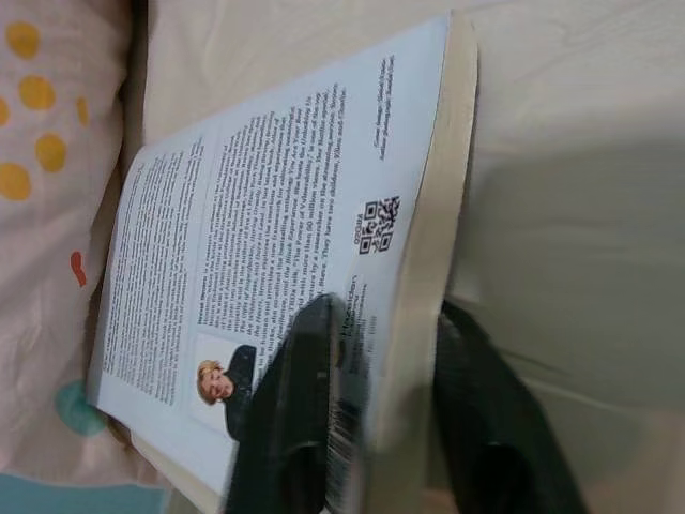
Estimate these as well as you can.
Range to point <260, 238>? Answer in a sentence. That's 136 millimeters.
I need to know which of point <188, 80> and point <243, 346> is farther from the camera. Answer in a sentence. Point <188, 80> is further.
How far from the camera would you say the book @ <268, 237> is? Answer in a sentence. It's about 133 millimeters away.
